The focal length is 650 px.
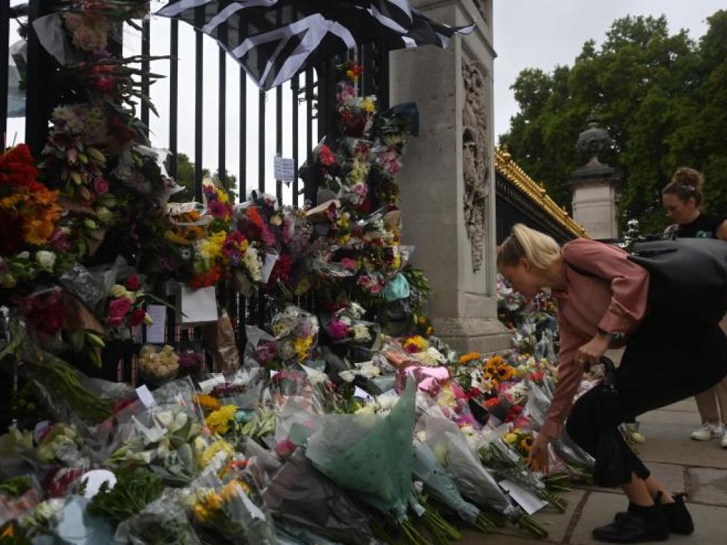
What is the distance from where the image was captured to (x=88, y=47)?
2759 mm

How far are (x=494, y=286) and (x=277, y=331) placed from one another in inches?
125

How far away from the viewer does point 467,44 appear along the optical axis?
19.4ft

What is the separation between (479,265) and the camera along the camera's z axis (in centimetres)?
611

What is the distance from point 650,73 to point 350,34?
24.0 metres

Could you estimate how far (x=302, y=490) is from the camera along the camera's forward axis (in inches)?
94.0

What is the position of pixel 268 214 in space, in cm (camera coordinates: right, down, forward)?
(-55, -34, 385)

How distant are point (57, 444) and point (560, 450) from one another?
253cm

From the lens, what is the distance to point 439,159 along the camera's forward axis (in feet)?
18.4

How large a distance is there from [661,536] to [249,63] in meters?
3.46

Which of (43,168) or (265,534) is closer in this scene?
(265,534)

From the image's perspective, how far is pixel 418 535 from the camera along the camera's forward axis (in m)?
2.53

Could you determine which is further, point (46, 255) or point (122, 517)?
point (46, 255)

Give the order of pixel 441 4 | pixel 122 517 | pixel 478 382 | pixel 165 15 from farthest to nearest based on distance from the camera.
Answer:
pixel 441 4 → pixel 478 382 → pixel 165 15 → pixel 122 517

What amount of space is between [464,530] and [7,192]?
7.31 feet

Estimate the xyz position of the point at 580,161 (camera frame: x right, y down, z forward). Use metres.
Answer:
(8.43, -4.31, 25.09)

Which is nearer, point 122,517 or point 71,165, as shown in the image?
point 122,517

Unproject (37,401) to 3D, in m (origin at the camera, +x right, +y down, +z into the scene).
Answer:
(-1.28, 0.51, 2.64)

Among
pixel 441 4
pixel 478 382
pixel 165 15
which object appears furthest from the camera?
pixel 441 4

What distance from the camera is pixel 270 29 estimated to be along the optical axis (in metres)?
4.38

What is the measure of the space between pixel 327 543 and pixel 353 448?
0.36 meters

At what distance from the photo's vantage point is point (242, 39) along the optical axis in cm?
413

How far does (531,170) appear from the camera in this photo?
27.7m
